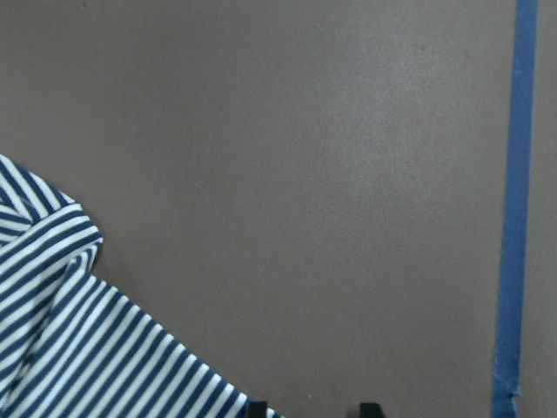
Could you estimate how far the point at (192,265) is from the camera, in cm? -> I'd say 17 centimetres.
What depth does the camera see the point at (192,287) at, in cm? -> I'd estimate 17 centimetres.
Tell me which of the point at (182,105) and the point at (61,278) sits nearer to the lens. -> The closer one is the point at (61,278).
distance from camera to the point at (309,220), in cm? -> About 18 centimetres.
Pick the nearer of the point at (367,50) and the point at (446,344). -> Pretty sure it's the point at (446,344).
